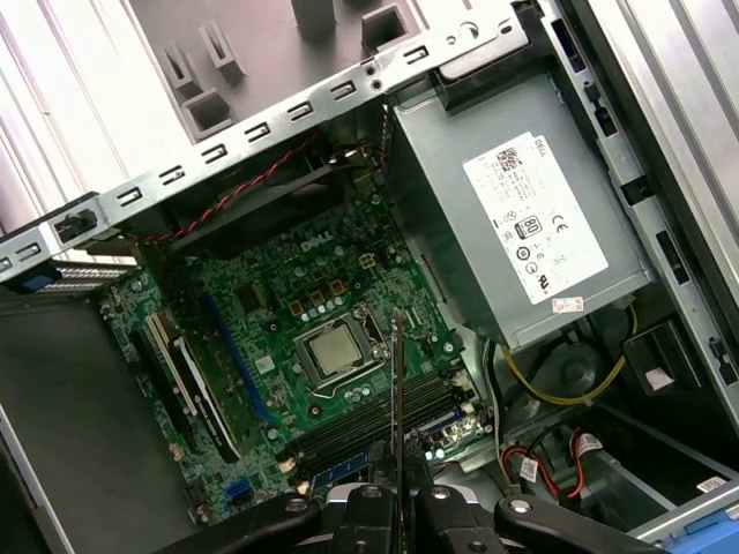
Locate the grey metal power supply and estimate the distance from the camera (inches). It may not be in the frame, in which case answer "N/A".
Answer:
(x=520, y=208), 8.8 inches
What distance separates the spot at pixel (x=344, y=109) from the camera (inches)? Reply in plain English.
Answer:
The depth of the spot at pixel (x=344, y=109) is 8.3 inches.
camera to the processor distance pls
Answer in inches. Reply in plain English. It may not be in the frame, in which case answer "N/A".
Answer:
The camera is separated from the processor by 14.2 inches.
Which is the more distant of the spot at pixel (x=290, y=480) and the spot at pixel (x=62, y=245)? Reply in plain English.
Answer:
Checking the spot at pixel (x=290, y=480) against the spot at pixel (x=62, y=245), the farther from the camera turns out to be the spot at pixel (x=290, y=480).
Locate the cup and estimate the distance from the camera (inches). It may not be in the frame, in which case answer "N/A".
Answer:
N/A
